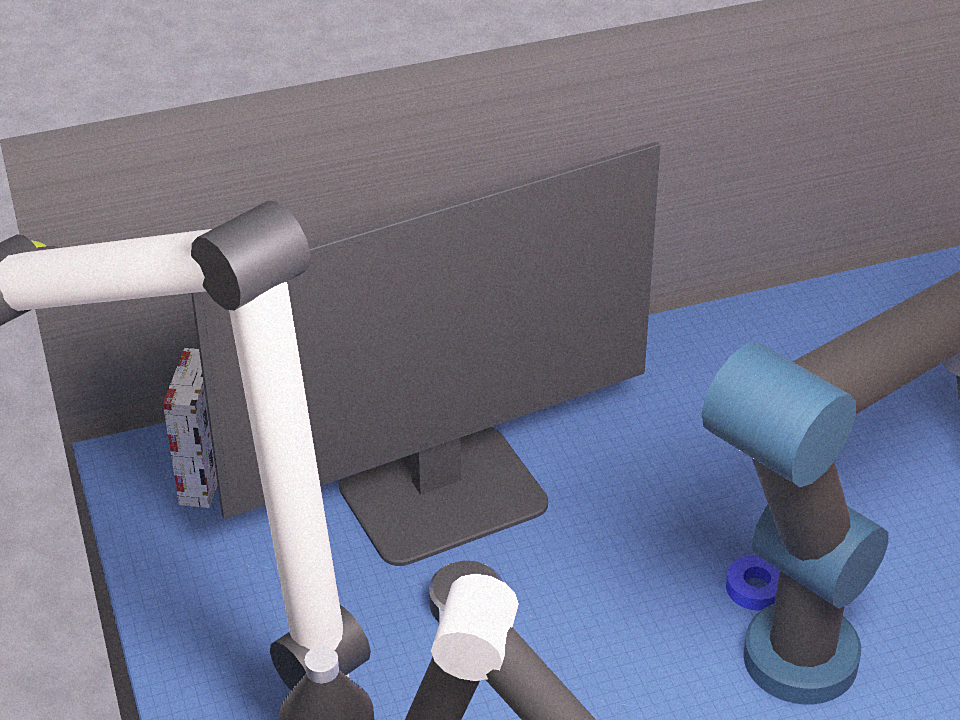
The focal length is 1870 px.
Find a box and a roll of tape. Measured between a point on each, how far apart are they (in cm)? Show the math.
Box: pixel (190, 433), depth ≈ 218.8 cm
Roll of tape: pixel (747, 591), depth ≈ 213.7 cm
Difference across the image ≈ 66.7 cm
Depth difference = 218.8 - 213.7 = 5.1 cm
Total distance = sqrt(difference across the image^2 + depth difference^2) = sqrt(66.7^2 + 5.1^2) = 66.9 cm
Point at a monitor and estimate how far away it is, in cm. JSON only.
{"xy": [451, 349], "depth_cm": 212.9}
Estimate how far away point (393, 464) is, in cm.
230.9
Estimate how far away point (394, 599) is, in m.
2.156
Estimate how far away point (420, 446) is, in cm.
220.3
